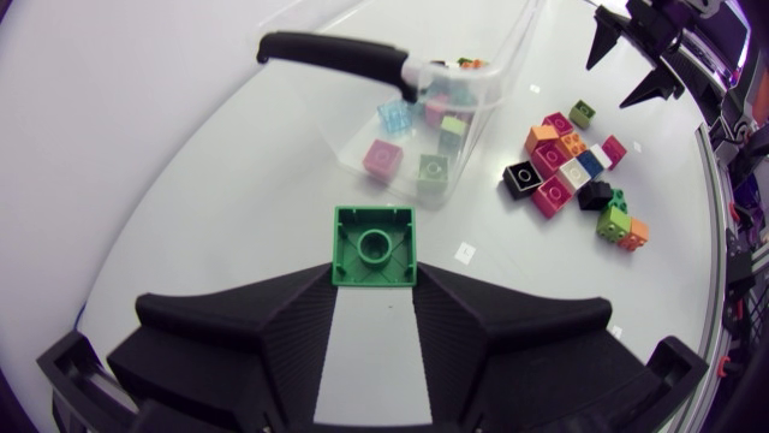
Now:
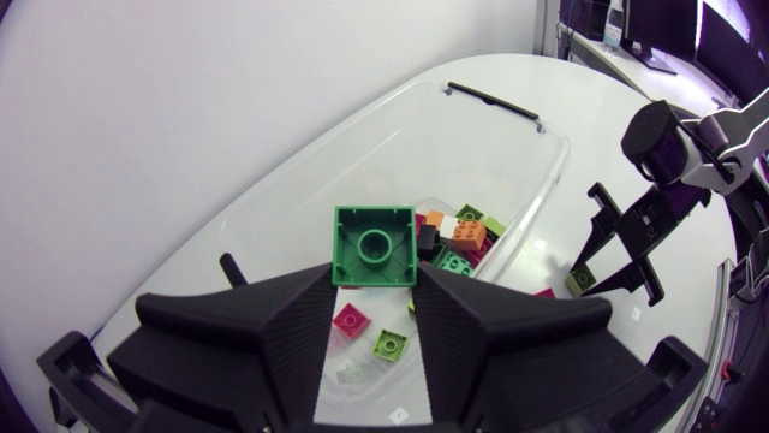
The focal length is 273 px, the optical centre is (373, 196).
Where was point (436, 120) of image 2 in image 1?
out of view
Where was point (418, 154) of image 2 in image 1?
[412, 12]
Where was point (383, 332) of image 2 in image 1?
[422, 159]
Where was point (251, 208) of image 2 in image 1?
[281, 18]
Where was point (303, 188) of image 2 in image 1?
[326, 10]
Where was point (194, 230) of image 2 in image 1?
[174, 151]
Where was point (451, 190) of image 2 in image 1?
[443, 51]
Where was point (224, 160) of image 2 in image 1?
[205, 66]
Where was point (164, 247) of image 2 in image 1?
[142, 177]
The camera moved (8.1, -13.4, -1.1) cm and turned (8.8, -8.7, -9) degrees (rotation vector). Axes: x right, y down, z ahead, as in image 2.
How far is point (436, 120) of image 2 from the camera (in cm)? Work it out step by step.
Same point in image 1: out of view, so can't triangulate
Depth: about 31.3 cm
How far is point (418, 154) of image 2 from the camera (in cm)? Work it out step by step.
Same point in image 1: (412, 12)
Lens distortion: too large to triangulate
Depth: about 34.2 cm
